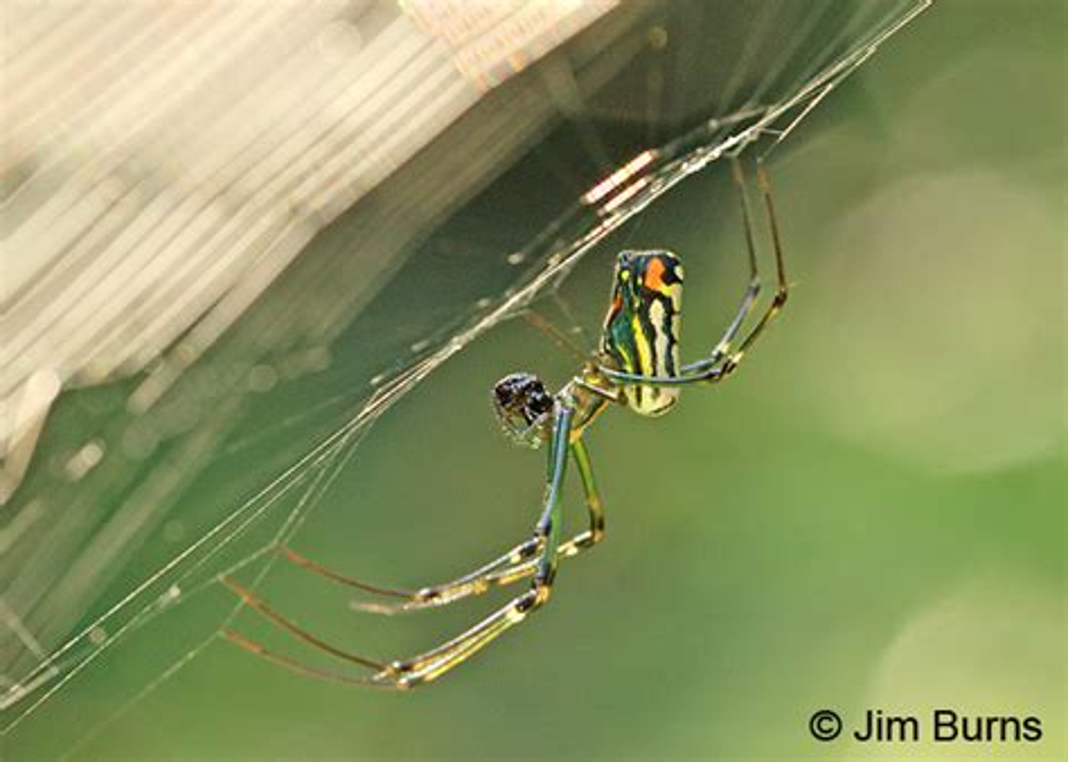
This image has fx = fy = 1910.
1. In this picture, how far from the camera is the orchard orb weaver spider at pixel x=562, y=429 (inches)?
It's roughly 2.3 in from the lens.
